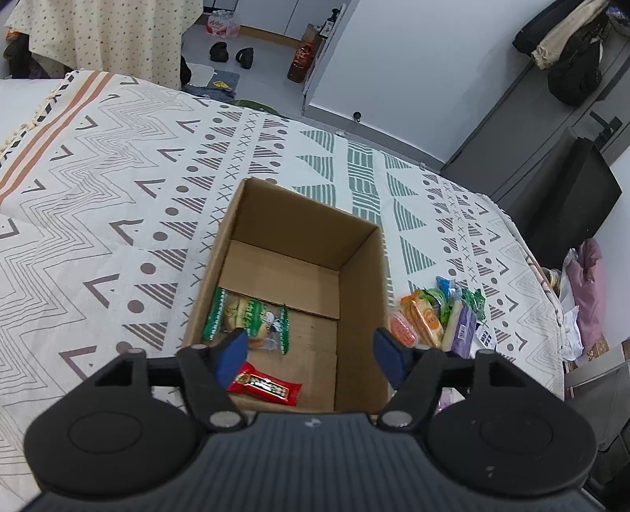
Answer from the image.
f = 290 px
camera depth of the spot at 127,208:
12 inches.
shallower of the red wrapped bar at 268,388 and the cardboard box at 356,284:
The red wrapped bar.
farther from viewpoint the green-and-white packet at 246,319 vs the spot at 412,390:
The green-and-white packet at 246,319.
